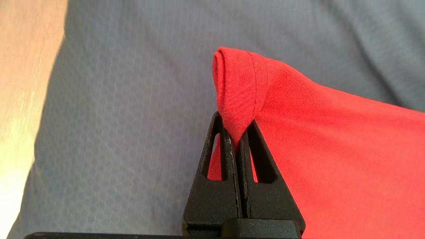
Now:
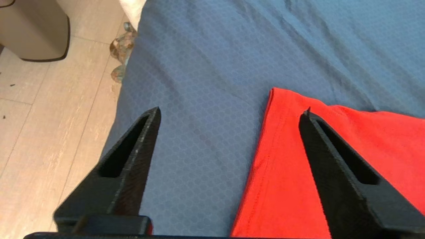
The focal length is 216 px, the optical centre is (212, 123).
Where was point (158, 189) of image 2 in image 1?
[111, 112]
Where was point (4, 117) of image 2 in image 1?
out of view
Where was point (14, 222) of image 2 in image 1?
out of view
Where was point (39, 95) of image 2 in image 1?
out of view
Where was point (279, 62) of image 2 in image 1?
out of view
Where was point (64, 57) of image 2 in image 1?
out of view
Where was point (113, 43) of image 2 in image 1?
out of view
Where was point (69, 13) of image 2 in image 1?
out of view
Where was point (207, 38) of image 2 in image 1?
out of view
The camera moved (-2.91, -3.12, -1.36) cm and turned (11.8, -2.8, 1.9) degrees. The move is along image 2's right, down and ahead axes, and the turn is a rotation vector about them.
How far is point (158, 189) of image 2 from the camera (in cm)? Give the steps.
In image 1: (111, 112)
Lens distortion: small
Without the rotation = (111, 112) rotated by (-11.8, 2.8, -1.9) degrees = (123, 160)
Disparity in x = 123 - 158 = -35 px
Pixels from centre = 123 - 212 = -89 px
Depth = (focal length × move right - pixels from centre × move ahead) / disparity = (216 × (-2.91) - (-89) × (-1.36)) / (-35) = (-628.56 - 121.04) / (-35) = -749.6 / (-35) = 21.4 cm
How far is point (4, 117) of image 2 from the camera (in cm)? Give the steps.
In image 1: out of view, so can't triangulate
Depth by eye ≈ 71.3 cm
